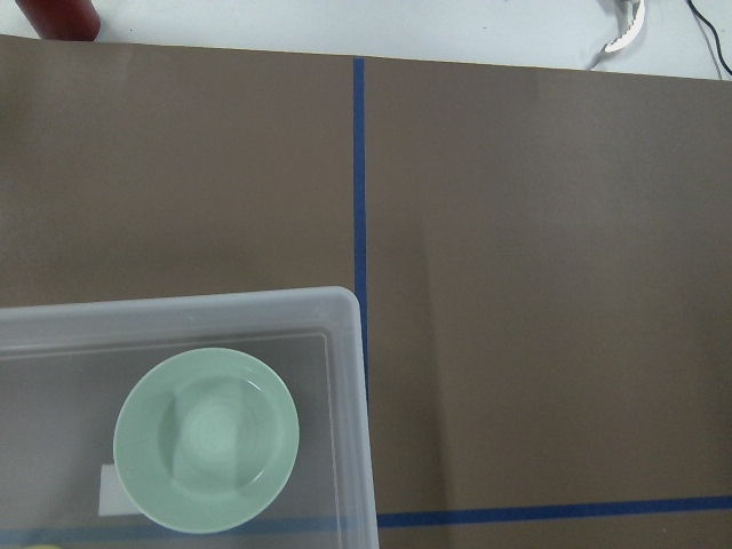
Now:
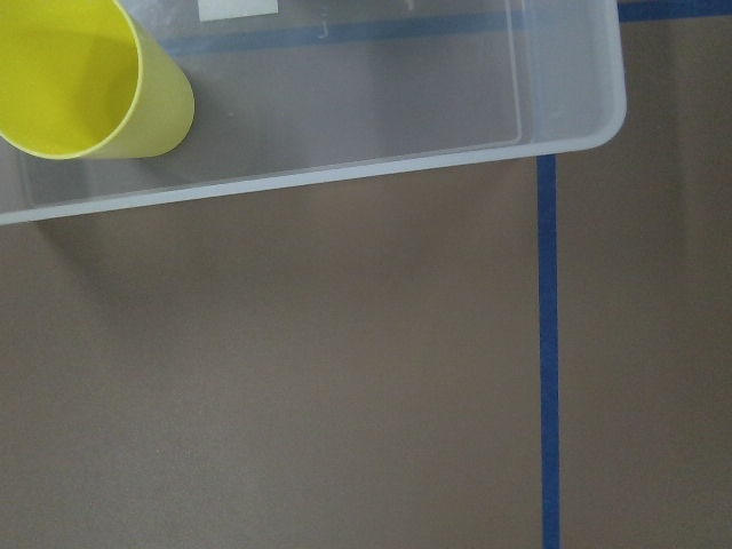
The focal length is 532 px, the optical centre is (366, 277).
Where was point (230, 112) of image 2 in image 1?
out of view
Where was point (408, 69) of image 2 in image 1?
out of view
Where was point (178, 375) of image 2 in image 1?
out of view
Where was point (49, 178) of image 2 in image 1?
out of view
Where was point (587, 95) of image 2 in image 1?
out of view
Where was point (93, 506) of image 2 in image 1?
out of view
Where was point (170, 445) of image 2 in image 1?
out of view
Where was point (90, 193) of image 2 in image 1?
out of view
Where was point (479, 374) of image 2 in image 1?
out of view
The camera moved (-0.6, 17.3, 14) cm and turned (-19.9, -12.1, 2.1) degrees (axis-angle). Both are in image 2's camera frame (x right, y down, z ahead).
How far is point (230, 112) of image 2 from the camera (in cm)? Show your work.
In image 1: out of view, so can't triangulate
Estimated depth ≈ 29.9 cm
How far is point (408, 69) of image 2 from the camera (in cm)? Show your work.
In image 1: out of view, so can't triangulate
Estimated depth ≈ 28.9 cm
